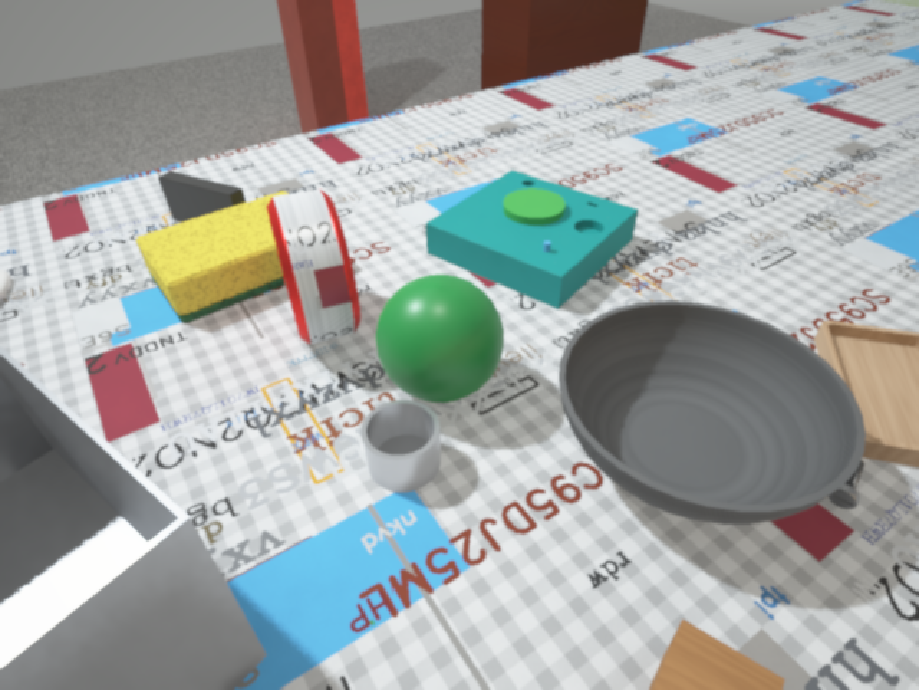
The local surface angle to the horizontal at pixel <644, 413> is 2°.
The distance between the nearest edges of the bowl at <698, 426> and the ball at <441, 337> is 0.031 m.
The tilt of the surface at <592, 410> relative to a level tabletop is 43°.
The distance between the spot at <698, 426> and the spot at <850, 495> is 0.069 m.
